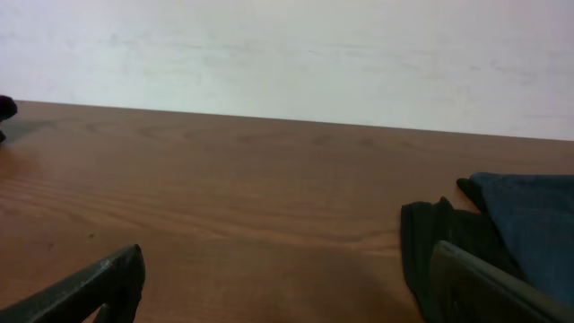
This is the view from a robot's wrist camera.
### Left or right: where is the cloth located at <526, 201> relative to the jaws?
I'm going with right.

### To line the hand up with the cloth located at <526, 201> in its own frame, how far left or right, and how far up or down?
It's 29.2 cm right and 11.9 cm down.

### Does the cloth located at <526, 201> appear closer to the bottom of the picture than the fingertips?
No.

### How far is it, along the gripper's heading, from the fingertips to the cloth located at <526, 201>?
The cloth located at <526, 201> is 22.7 cm ahead.

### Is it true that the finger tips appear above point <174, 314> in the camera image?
Yes.

